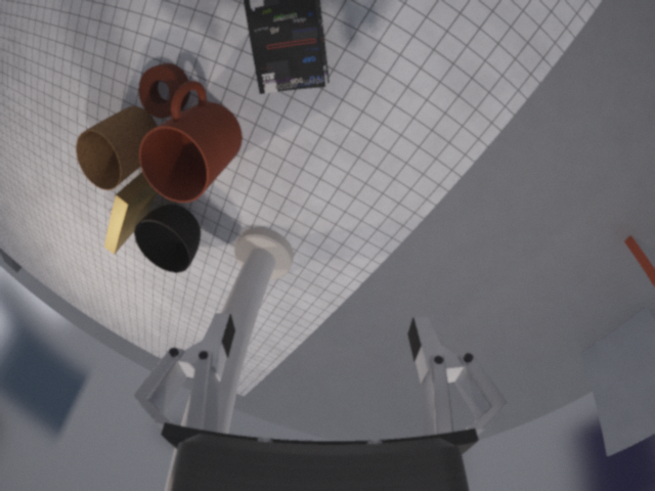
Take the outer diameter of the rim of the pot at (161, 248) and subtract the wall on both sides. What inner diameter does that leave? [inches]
4
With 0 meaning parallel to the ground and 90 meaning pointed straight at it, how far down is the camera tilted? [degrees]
49
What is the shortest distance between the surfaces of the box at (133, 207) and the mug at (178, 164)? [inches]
2
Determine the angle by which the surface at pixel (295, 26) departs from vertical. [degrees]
90
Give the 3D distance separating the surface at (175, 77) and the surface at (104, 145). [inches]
6
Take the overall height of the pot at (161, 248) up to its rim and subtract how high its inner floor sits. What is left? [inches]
2
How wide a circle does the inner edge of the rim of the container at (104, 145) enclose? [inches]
3
